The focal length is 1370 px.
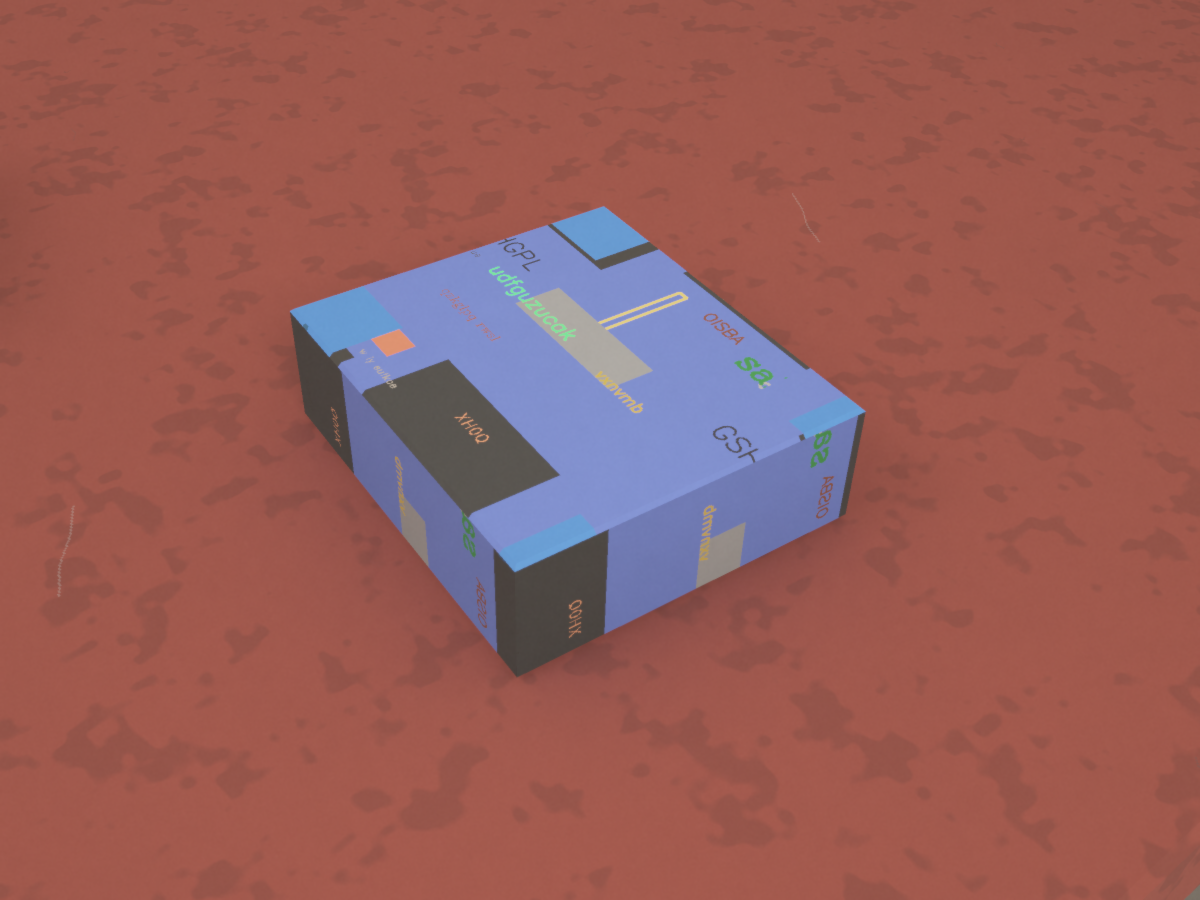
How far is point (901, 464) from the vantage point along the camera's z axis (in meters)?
0.278

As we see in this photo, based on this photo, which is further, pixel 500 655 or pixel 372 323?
pixel 372 323

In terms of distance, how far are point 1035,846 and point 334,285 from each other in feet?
0.648

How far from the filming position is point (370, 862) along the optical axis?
20.6cm

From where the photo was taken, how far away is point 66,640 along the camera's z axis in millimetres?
237

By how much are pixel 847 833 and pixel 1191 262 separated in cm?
19.8

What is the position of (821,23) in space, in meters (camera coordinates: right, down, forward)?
(0.072, -0.138, 0.442)

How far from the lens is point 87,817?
21.1 cm

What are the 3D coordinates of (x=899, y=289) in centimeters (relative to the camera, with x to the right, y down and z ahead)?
(7.2, -3.8, 32.7)

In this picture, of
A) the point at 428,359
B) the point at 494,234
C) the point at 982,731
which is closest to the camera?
the point at 982,731

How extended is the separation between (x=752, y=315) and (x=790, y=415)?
75mm

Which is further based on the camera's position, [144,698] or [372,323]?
[372,323]

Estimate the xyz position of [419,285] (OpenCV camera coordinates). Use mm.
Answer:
(-36, -33, 274)

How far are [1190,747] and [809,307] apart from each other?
0.440 feet

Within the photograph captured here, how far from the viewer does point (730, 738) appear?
22.5 cm

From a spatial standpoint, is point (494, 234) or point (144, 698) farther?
point (494, 234)

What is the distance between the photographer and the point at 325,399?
269 millimetres

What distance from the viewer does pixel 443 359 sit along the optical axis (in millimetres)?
256

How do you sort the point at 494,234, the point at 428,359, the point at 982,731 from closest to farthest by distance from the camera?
1. the point at 982,731
2. the point at 428,359
3. the point at 494,234

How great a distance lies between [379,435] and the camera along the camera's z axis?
248mm

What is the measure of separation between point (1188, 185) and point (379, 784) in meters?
0.275

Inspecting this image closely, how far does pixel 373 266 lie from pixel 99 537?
0.334 feet

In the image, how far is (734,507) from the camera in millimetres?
242
